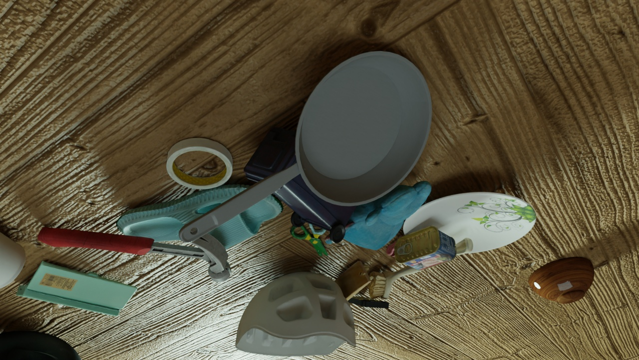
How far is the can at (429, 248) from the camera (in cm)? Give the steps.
Opposite edges: (394, 257), (453, 239)
True size ≈ 11.5 cm
Apparent size = √((453 − 394)² + (257 − 239)²) = 62 px
Focal length ≈ 460 px
Distance = focal length × true size / apparent size = 460 × 11.5 / 62 = 85.3 cm
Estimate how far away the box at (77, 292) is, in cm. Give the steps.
Opposite edges: (31, 278), (129, 299)
True size ≈ 19.8 cm
Apparent size = √((129 − 31)² + (299 − 278)²) = 100 px
Distance = focal length × true size / apparent size = 460 × 19.8 / 100 = 91.1 cm
